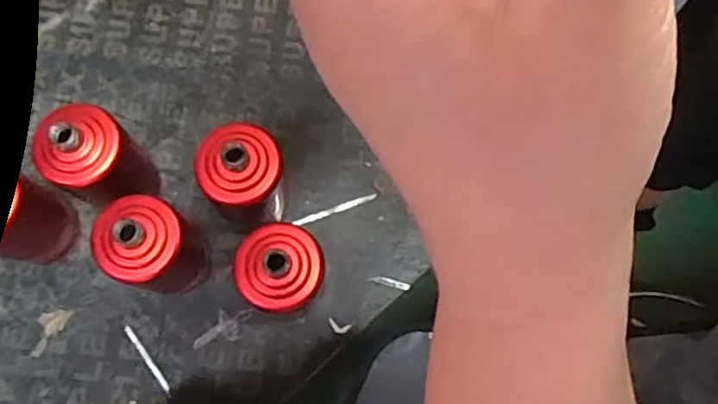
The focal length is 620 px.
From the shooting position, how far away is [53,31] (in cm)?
77.9

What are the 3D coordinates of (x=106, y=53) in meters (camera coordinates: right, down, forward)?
(-0.315, -0.185, 0.774)

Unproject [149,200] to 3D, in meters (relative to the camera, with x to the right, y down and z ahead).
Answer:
(-0.193, -0.001, 0.573)

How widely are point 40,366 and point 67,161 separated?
0.261 metres

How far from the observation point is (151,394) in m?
0.683

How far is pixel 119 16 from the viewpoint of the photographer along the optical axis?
2.585ft

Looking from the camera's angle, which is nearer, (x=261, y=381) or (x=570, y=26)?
(x=570, y=26)

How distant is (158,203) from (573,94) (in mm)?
518

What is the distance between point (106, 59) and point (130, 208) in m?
0.295

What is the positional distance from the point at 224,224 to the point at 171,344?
0.147m

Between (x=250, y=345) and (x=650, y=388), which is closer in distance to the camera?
(x=650, y=388)

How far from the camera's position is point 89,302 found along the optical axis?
710 millimetres

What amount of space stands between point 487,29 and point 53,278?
723 mm

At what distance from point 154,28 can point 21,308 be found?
0.373 metres

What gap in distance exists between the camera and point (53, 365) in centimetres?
69.0

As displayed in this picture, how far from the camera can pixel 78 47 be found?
0.774 m

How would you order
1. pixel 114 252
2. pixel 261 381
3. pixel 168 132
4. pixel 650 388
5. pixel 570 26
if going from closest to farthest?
pixel 570 26 → pixel 650 388 → pixel 114 252 → pixel 261 381 → pixel 168 132

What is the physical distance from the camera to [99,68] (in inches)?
30.34

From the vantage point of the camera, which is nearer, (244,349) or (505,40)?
(505,40)

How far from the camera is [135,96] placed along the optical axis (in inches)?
30.12

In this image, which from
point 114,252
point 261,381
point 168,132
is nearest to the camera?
point 114,252

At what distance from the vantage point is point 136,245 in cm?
55.6

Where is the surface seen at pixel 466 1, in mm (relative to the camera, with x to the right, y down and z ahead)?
(19, -36, 112)
